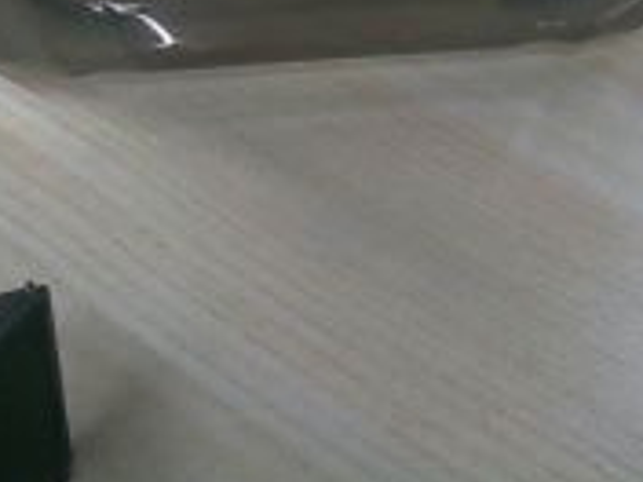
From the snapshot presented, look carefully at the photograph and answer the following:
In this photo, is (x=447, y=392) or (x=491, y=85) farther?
(x=491, y=85)

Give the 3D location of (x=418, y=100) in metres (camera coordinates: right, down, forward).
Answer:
(0.015, -0.022, 0.122)

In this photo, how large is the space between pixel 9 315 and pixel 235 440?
0.034 m

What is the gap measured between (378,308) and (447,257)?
0.012m

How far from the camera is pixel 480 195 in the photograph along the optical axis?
0.113m

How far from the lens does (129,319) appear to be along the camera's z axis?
0.108 meters

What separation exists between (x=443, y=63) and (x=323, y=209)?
3.2cm

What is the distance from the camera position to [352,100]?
12.3cm

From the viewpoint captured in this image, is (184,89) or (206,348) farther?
(184,89)

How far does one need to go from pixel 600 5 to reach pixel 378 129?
4.4 cm

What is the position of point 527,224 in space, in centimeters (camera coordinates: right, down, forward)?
(2.9, -0.2, 11.1)

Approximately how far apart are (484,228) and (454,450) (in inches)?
1.26

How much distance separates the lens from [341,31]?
5.09 inches

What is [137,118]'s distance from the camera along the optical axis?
12.3cm

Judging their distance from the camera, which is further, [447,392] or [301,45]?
[301,45]

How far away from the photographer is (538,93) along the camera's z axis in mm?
121

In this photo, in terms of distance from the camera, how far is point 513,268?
108 mm

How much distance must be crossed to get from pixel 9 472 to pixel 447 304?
0.187ft

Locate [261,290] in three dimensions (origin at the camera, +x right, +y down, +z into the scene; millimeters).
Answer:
(-8, 7, 108)

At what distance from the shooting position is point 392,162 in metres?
0.117

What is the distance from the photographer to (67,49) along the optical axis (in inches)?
4.86
